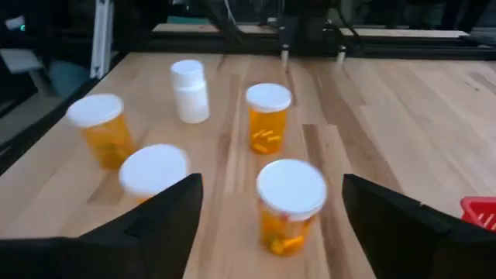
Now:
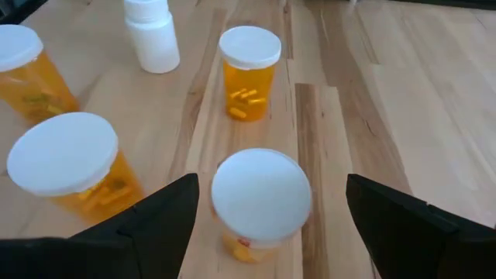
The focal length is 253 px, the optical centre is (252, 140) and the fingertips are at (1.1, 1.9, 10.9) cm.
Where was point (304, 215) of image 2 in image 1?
[323, 198]
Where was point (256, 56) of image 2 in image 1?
[273, 103]
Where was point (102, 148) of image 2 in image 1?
[179, 167]
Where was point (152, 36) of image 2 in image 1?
[191, 96]
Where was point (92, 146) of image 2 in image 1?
[172, 166]
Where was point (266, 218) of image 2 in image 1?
[297, 200]
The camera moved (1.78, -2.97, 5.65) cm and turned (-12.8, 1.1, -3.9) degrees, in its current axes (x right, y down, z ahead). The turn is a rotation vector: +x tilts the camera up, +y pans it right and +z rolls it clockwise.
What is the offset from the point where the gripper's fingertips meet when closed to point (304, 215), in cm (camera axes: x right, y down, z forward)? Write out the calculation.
In image 1: (323, 198)
Lens distortion: small
With the camera's turn undone = (323, 198) rotated by (12.8, -1.1, 3.9) degrees = (314, 145)
Shift in y = 145 − 215 = -70 px
Pixels from centre = 145 − 140 = 5 px
Depth = (focal length × move down − pixels from centre × move ahead) / shift = (253 × (-2.97) − 5 × 5.65) / (-70) = (-751.41 − 28.25) / (-70) = -779.66 / (-70) = 11.1 cm
Right of the camera = (x − centre x) × depth / focal length = (304 − 252) × 11.1 / 253 = 2.3 cm
Down from the camera = (y − centre y) × depth / focal length = (215 − 140) × 11.1 / 253 = 3.3 cm
From the fingertips = (right, down, depth) − fingertips = (2.3, 3.3, 11.1) − (1.1, 1.9, 10.9) = (1.2, 1.4, 0.2) cm
If I closed now, would that point be between the fingertips? maybe
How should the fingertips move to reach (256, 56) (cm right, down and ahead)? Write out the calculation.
In image 1: (273, 103)
Lens distortion: small
With the camera's turn undone = (273, 103) rotated by (12.8, -1.1, 3.9) degrees = (274, 44)
Shift in x = 274 − 256 = 18 px
Pixels from centre = 274 − 252 = 22 px
Depth = (focal length × move right − pixels from centre × move ahead) / shift = (253 × 1.78 − 22 × 5.65) / 18 = (450.34 − 124.3) / 18 = 326.04 / 18 = 18.1 cm
Right of the camera = (x − centre x) × depth / focal length = (256 − 252) × 18.1 / 253 = 0.3 cm
Down from the camera = (y − centre y) × depth / focal length = (56 − 140) × 18.1 / 253 = -6.0 cm
From the fingertips = (right, down, depth) − fingertips = (0.3, -6.0, 18.1) − (1.1, 1.9, 10.9) = (-0.8, -7.9, 7.2) cm
If I closed now, would that point be between the fingertips? no
